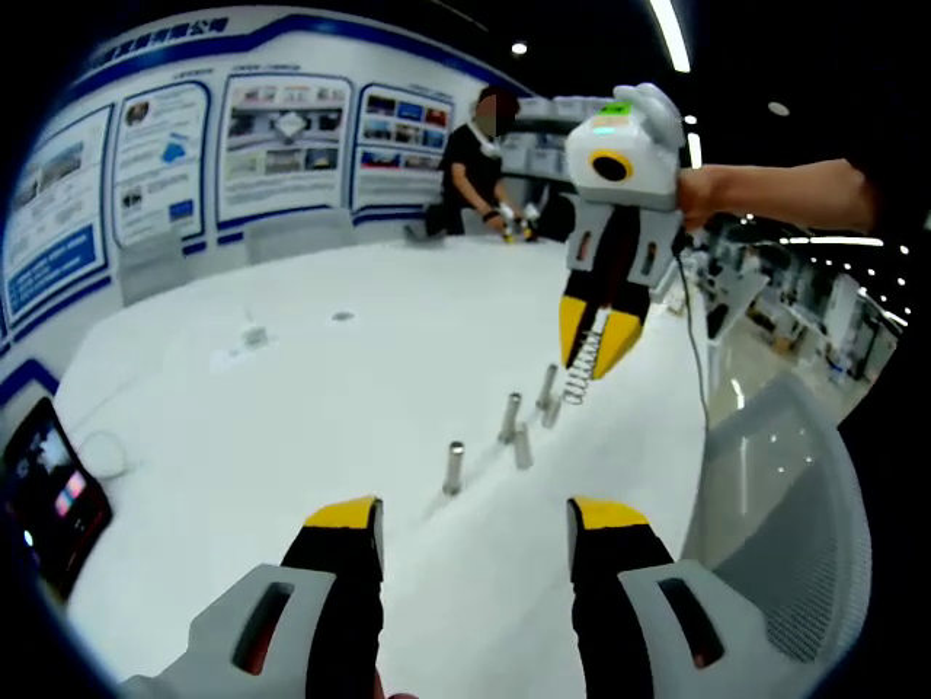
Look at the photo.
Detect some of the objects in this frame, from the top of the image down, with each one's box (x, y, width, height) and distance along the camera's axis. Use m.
1. gray mesh chair: [244, 208, 112, 56], 0.868 m
2. metal cylinder: [535, 364, 22, 48], 0.362 m
3. metal cylinder: [498, 393, 24, 51], 0.307 m
4. metal cylinder: [541, 396, 21, 34], 0.348 m
5. metal cylinder: [514, 422, 18, 48], 0.317 m
6. metal cylinder: [442, 441, 22, 54], 0.241 m

